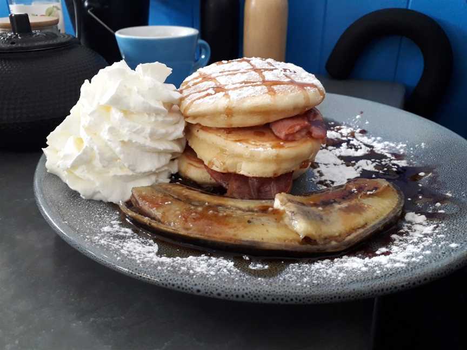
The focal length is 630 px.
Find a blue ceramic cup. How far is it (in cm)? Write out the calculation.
Pixel: (164, 48)
Endpoints: (115, 36), (208, 58)
Size in pixels = √((208 - 115)² + (58 - 36)²) = 96 px
True size ≈ 9.6 cm
Distance from the camera = focal length × true size / size in pixels = 630 × 9.6 / 96 = 63.0 cm
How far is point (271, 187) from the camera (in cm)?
43.3
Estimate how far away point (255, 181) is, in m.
0.43
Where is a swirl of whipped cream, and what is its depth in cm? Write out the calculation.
Pixel: (119, 133)
Endpoints: (70, 187), (171, 69)
Size in pixels = √((171 - 70)² + (187 - 69)²) = 155 px
True size ≈ 10.5 cm
Distance from the camera = focal length × true size / size in pixels = 630 × 10.5 / 155 = 42.7 cm
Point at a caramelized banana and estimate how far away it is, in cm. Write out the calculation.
Pixel: (269, 217)
Endpoints: (131, 217), (399, 215)
Size in pixels = √((399 - 131)² + (217 - 215)²) = 268 px
True size ≈ 16.0 cm
Distance from the camera = focal length × true size / size in pixels = 630 × 16.0 / 268 = 37.6 cm
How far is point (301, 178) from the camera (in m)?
0.46
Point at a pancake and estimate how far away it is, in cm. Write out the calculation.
Pixel: (248, 93)
Endpoints: (181, 99), (321, 87)
Size in pixels = √((321 - 181)² + (99 - 87)²) = 141 px
True size ≈ 9.5 cm
Distance from the camera = focal length × true size / size in pixels = 630 × 9.5 / 141 = 42.4 cm
